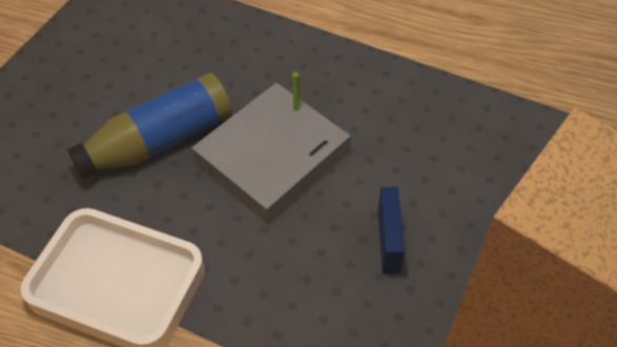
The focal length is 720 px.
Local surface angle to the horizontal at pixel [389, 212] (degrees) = 1
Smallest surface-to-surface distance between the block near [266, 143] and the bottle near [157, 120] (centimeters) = 0.6
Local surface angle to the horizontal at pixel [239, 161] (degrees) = 0
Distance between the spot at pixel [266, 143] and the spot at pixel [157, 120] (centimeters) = 10.0
